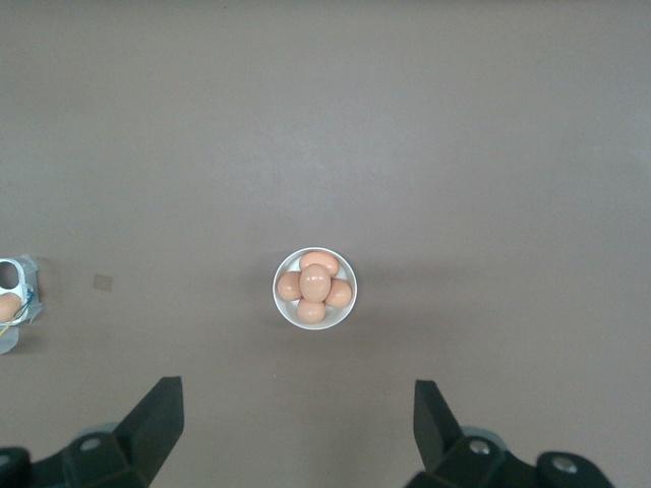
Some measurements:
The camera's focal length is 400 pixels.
<question>After going 20 cm forward, am I still short of the bowl at (341, 314)? True or false?</question>
<answer>true</answer>
<question>Sideways, where's the bowl at (341, 314) compared to the fingertips?</question>
<answer>3.4 cm to the right</answer>
